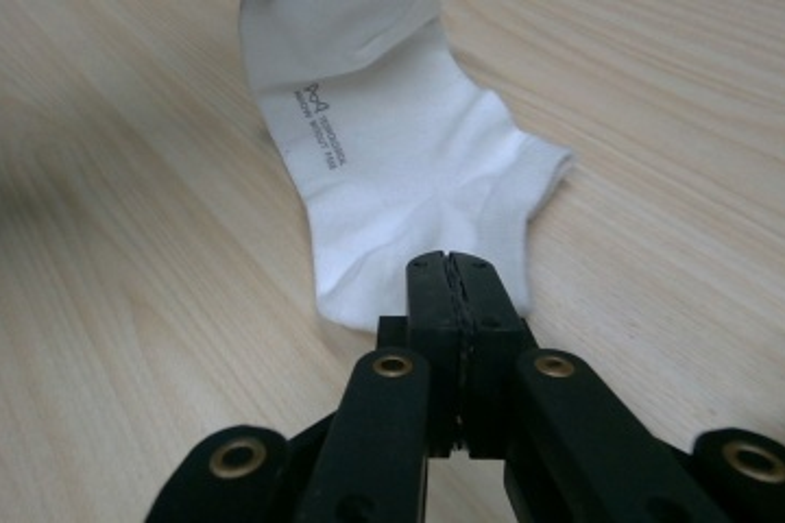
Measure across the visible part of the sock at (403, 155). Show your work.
True size ≈ 9.3 cm
Edge pixels: (287, 167), (545, 141)
Size in the image = √((545 − 287)² + (167 − 141)²) = 259 px
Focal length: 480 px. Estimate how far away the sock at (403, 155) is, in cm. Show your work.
Distance = focal length × true size / size in the image = 480 × 9.3 / 259 = 17.2 cm
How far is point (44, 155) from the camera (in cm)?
20.4
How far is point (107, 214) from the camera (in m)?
0.18
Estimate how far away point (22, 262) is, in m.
0.17
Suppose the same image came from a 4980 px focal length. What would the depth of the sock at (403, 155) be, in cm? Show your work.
Distance = focal length × true size / size in the image = 4980 × 9.3 / 259 = 178.8 cm
